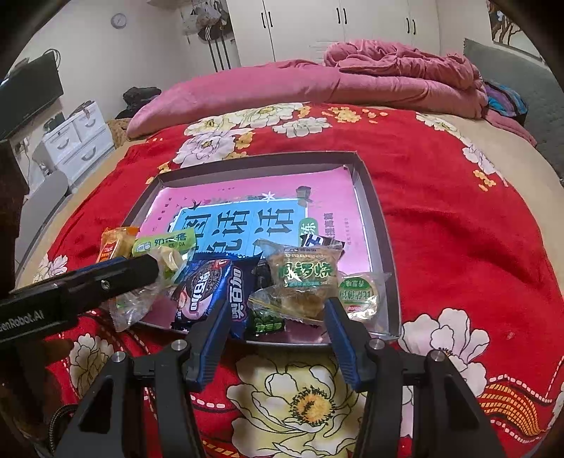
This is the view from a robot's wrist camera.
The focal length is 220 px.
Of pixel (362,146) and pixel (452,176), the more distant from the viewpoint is pixel (362,146).
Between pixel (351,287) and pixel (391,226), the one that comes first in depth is pixel (351,287).
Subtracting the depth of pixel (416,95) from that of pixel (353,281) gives -30.7cm.
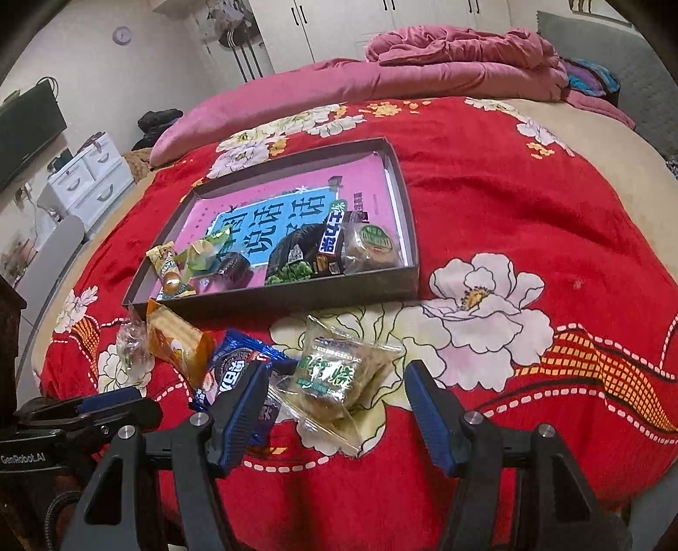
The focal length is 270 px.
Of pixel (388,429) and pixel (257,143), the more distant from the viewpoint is pixel (257,143).
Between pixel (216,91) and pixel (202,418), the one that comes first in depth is pixel (202,418).
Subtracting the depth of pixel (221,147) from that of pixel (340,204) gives -27.5cm.
